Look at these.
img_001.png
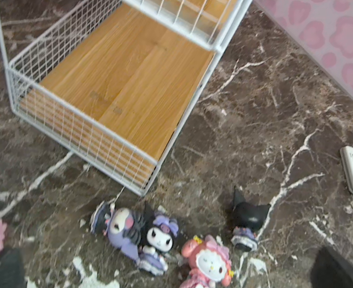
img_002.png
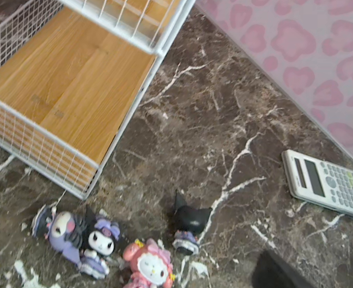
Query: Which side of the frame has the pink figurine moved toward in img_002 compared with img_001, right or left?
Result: left
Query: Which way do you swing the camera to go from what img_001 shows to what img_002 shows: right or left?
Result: right
